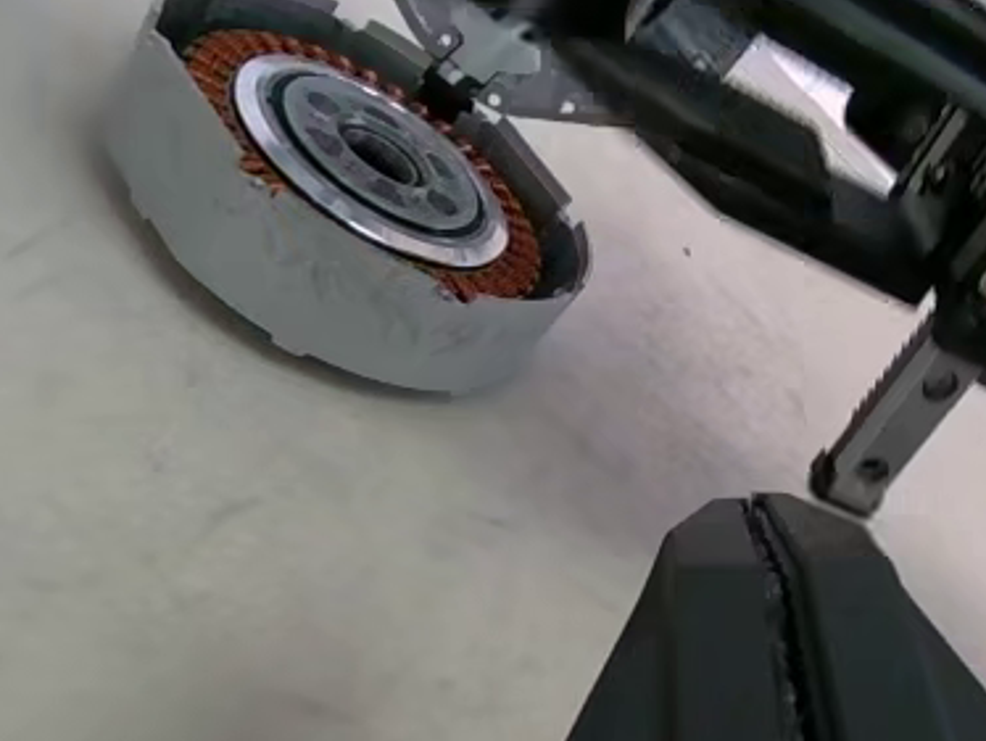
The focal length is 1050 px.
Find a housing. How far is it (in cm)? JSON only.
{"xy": [349, 193], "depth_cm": 18.0}
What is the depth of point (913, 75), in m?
0.145
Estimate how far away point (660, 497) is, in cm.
22.8
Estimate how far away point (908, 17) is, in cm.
14.6
